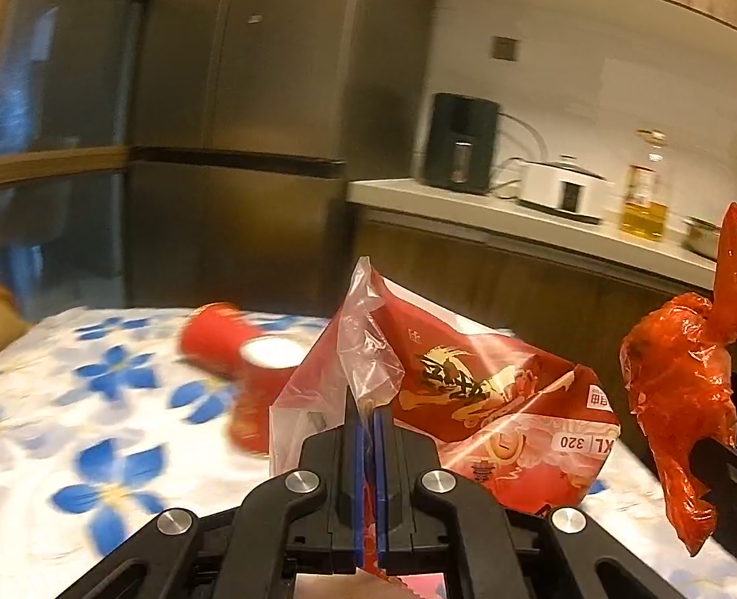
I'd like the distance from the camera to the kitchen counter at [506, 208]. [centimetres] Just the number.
94.9
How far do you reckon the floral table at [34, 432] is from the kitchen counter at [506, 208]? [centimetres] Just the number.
98.4
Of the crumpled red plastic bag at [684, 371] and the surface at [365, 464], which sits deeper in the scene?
crumpled red plastic bag at [684, 371]
